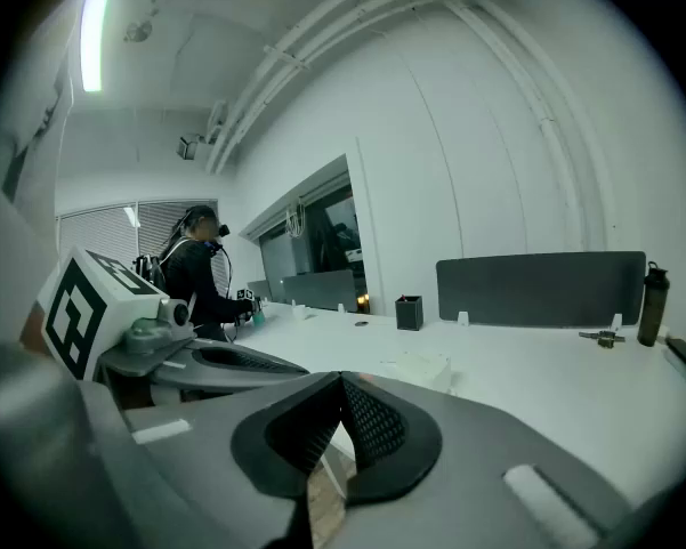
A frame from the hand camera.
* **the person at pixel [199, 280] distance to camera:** 62.7 cm
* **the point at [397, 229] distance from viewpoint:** 88.3 cm
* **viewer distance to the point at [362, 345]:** 57.7 cm
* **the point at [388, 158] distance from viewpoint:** 82.5 cm
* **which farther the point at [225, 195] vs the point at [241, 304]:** The point at [225, 195]
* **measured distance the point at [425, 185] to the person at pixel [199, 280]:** 113.6 cm
